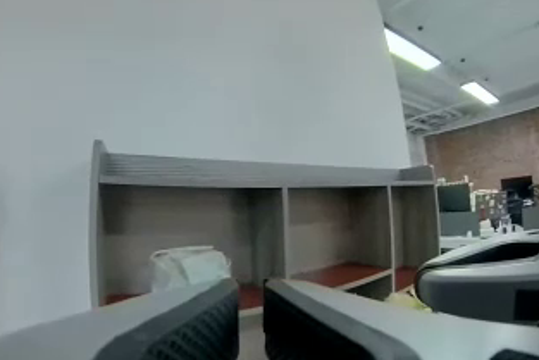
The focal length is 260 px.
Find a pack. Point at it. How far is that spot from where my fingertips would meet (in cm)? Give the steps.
Where the fingertips would meet: at (270, 273), depth: about 11.0 cm
Pack: at (188, 267), depth: about 38.3 cm
Forward = object depth - fingertip depth = 38.3 - 11.0 = 27.3 cm
Right of the fingertips: about -10.8 cm
Down from the fingertips: about 12.5 cm
Distance = sqrt(forward^2 + right^2 + down^2) = sqrt(27.3^2 + (-10.8)^2 + 12.5^2) = 31.9 cm
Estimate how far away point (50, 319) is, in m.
0.35
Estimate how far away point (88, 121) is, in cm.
44.4
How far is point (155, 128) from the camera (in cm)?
49.9
